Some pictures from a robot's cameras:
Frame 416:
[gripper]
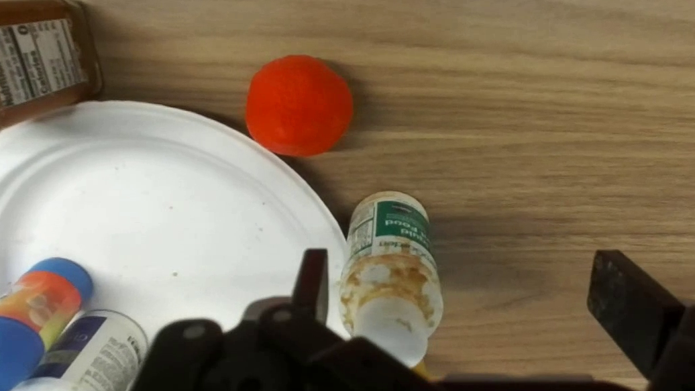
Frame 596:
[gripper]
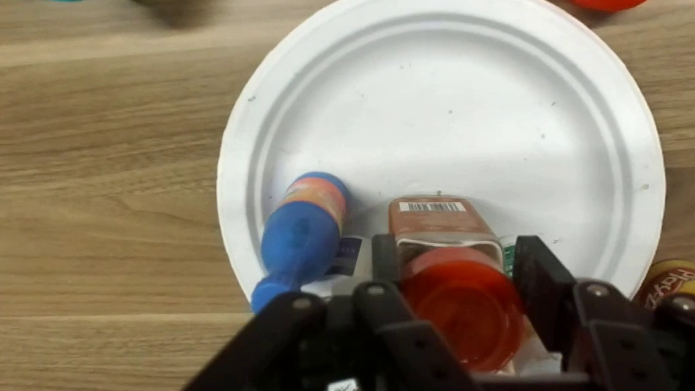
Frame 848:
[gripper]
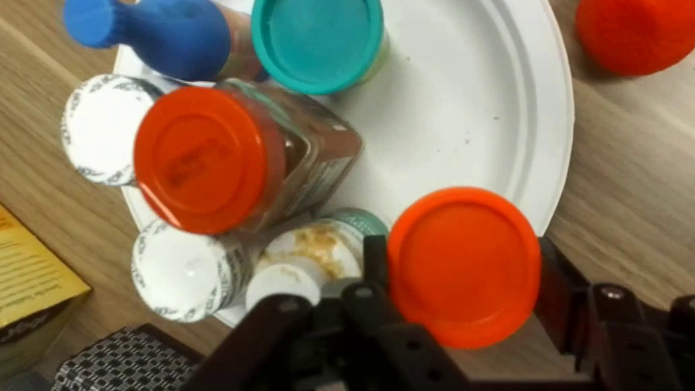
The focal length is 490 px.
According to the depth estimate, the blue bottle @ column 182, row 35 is 6.9 inches from the camera.
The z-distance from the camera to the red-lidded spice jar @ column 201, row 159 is 5.7 inches.
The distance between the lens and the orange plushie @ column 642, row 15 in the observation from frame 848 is 6.5 inches.
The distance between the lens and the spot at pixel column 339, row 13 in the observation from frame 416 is 8.7 inches.
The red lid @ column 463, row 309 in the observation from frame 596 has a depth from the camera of 6.0 inches.
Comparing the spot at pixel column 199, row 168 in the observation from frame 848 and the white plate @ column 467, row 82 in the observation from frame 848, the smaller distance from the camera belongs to the spot at pixel column 199, row 168 in the observation from frame 848.
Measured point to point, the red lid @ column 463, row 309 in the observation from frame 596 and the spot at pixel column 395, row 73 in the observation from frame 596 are 5.2 inches apart.
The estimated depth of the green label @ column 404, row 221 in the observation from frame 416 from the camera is 8.8 inches.
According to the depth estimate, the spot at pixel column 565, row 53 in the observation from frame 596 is 8.4 inches from the camera.
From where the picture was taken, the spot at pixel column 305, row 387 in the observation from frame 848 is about 4.6 inches away.
